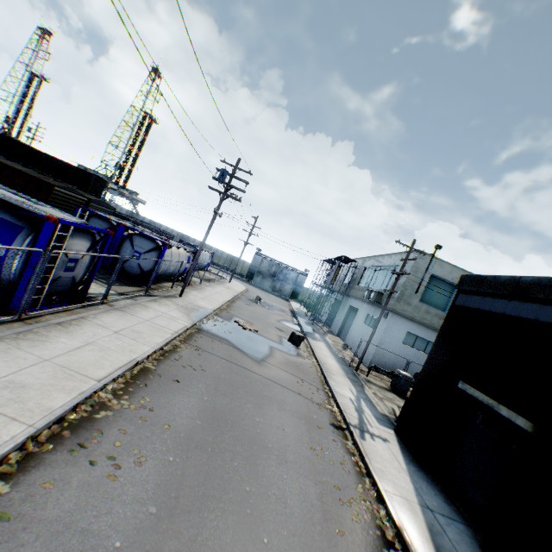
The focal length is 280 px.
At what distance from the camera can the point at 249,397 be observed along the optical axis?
958cm

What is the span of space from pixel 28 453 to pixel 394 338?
21517 millimetres

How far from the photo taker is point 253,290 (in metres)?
44.0

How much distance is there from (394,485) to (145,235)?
16974mm

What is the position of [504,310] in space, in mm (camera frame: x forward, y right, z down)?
(7230, 5976, 915)

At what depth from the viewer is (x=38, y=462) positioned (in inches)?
176

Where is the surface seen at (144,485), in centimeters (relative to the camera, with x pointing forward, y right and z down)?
(487, -232, 369)

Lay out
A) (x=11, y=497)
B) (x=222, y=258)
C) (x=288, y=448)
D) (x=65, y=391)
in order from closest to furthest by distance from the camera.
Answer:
(x=11, y=497) → (x=65, y=391) → (x=288, y=448) → (x=222, y=258)

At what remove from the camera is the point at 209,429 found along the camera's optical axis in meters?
7.02

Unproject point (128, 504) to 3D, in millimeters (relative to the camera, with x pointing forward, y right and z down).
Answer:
(4441, -2380, 3671)

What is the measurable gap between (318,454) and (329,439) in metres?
1.23

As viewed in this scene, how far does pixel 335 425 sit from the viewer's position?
1024cm

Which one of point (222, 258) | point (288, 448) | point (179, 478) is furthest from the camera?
point (222, 258)

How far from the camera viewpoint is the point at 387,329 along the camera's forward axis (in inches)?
841

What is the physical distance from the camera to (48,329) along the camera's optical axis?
7980 mm

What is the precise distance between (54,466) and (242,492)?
3395 mm

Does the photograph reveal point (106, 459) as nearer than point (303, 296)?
Yes

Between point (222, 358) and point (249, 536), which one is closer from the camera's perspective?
point (249, 536)

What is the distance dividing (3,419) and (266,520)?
16.3 ft

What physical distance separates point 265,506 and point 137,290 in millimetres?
13261

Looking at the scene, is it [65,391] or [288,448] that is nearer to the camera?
[65,391]

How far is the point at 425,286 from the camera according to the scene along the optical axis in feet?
70.1

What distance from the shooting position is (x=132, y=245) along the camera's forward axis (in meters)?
17.1
